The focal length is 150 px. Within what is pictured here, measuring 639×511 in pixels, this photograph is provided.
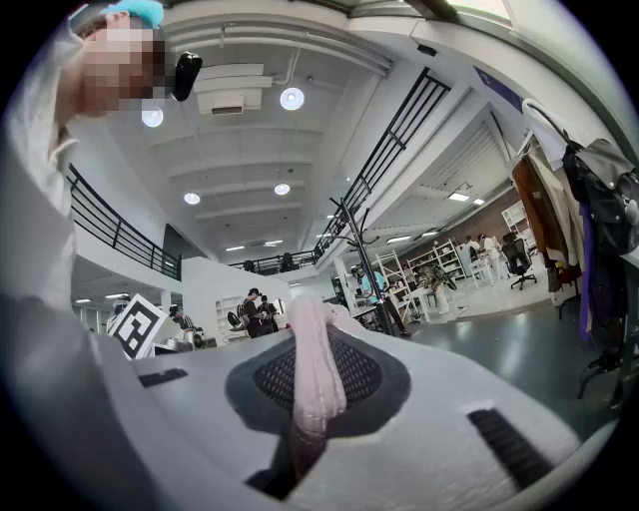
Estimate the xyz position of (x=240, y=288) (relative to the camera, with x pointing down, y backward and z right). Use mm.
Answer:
(1386, -5082, -2957)

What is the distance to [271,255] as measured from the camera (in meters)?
7.386

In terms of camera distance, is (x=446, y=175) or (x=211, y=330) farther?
(x=211, y=330)

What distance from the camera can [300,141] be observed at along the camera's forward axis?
4063 millimetres

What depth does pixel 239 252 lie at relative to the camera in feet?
23.070

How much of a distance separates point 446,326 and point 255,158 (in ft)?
21.245

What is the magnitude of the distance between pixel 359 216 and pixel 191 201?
5475 mm

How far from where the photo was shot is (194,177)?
360.0cm

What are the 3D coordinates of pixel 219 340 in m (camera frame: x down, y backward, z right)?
(2.901, -3.922, -3.280)

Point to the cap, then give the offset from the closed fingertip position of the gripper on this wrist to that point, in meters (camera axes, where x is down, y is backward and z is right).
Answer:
(315, 374), offset (0.013, 0.039, 0.004)

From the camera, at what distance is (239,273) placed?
17.690 feet

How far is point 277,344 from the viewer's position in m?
0.076

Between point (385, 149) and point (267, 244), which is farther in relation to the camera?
point (267, 244)

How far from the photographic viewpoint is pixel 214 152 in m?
3.338

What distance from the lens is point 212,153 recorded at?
131.47 inches

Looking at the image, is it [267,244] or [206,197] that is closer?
[206,197]

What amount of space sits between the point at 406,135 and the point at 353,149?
1879 millimetres

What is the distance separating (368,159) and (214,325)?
21.879 feet
